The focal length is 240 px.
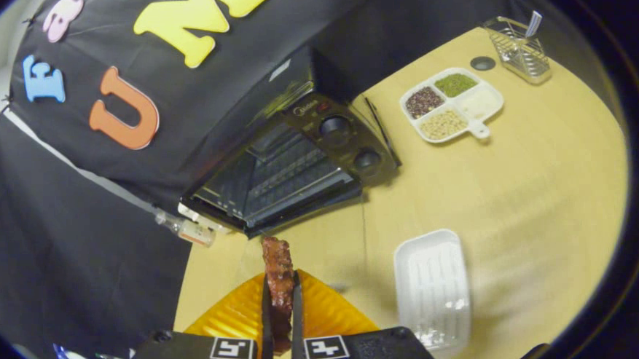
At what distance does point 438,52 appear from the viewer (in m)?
0.405

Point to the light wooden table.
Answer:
[539, 207]

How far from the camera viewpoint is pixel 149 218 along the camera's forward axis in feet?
2.603

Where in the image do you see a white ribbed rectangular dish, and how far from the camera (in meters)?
[433,283], 0.207 meters

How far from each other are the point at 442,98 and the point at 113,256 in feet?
3.793

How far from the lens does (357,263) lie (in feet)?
0.993

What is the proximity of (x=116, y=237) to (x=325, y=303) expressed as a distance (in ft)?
3.251

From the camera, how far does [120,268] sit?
59.9 centimetres

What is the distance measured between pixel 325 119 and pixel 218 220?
0.299 m

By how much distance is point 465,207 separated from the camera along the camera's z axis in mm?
246

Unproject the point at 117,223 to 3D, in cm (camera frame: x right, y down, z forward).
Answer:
(-80.8, 20.8, 67.3)

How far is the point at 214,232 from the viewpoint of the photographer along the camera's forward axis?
62.5cm

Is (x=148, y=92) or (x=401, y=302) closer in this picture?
(x=401, y=302)

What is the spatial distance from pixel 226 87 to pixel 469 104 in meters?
0.563

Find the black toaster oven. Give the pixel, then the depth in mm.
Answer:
(294, 159), 469 mm

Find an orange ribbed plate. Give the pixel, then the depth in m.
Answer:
(326, 314), 0.089 m

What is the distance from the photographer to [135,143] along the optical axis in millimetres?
618

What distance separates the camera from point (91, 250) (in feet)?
1.742

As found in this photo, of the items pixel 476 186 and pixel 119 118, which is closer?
pixel 476 186

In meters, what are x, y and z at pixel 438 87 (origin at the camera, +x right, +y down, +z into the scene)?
(0.223, -0.189, 0.354)

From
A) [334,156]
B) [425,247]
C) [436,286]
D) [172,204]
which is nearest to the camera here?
[436,286]

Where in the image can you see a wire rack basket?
[517,52]
